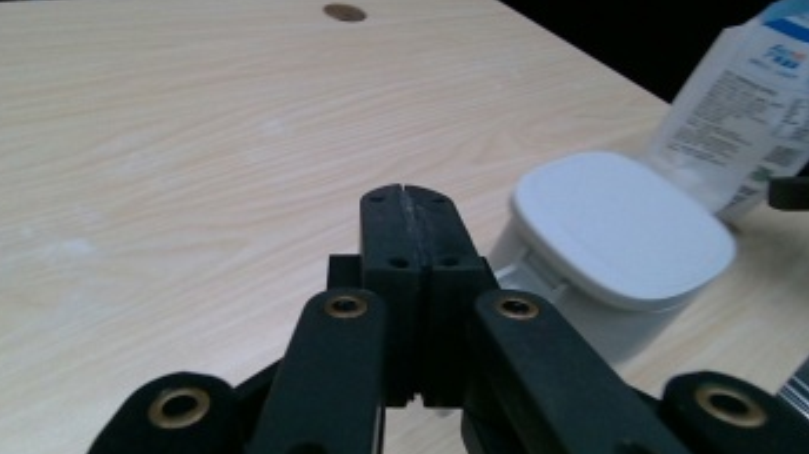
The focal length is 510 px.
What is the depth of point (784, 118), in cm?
33.6
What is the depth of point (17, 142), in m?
0.328
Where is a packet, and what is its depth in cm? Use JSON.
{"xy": [772, 92], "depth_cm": 32.9}
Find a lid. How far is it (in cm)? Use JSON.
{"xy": [624, 234], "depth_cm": 19.1}
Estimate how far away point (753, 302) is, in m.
0.355
